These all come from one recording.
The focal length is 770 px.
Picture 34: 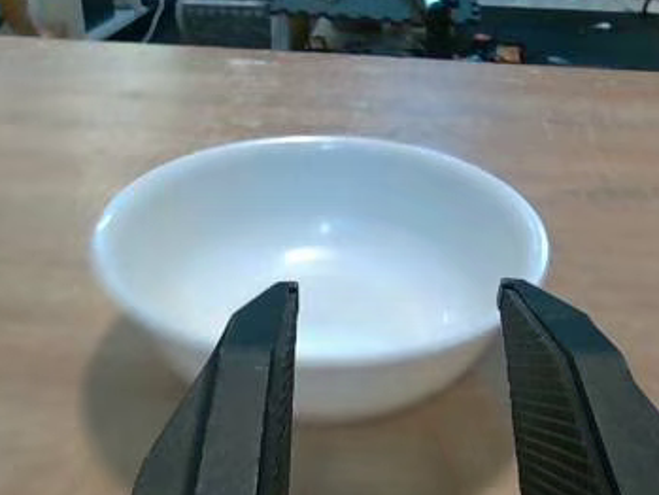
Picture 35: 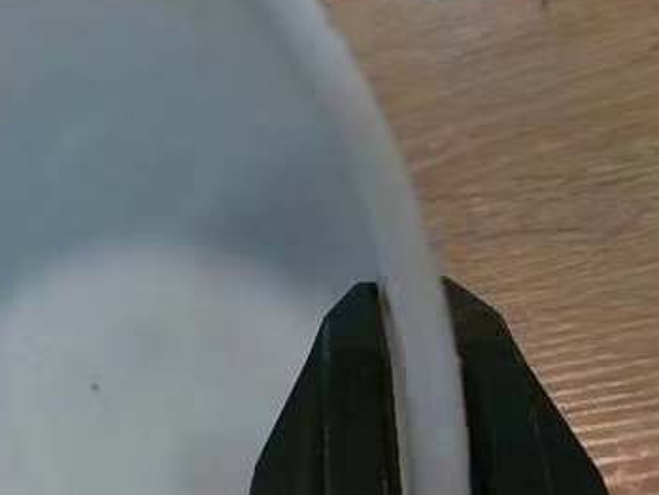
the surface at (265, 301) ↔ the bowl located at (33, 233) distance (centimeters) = 4.8
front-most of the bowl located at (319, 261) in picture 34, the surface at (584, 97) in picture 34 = bowl located at (319, 261) in picture 34
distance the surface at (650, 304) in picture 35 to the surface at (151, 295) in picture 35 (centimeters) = 11.9
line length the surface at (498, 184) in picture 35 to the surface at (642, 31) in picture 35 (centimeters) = 6.2
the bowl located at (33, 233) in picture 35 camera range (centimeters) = 13.6
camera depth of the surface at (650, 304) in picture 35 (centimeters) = 18.3
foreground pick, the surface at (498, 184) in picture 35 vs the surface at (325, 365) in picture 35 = surface at (325, 365) in picture 35
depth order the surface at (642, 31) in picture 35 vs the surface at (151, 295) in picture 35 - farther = surface at (642, 31) in picture 35
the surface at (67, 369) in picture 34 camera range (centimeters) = 25.4
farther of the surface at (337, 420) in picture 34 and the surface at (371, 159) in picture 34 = surface at (371, 159) in picture 34
